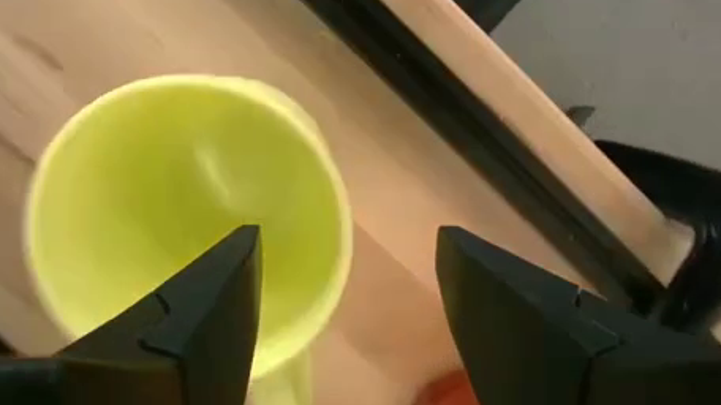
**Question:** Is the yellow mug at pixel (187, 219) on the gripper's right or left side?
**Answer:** left

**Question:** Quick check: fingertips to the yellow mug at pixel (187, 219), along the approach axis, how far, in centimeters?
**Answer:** 8.3

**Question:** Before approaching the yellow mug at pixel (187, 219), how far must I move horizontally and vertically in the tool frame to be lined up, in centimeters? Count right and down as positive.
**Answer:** [-6.1, 3.5]

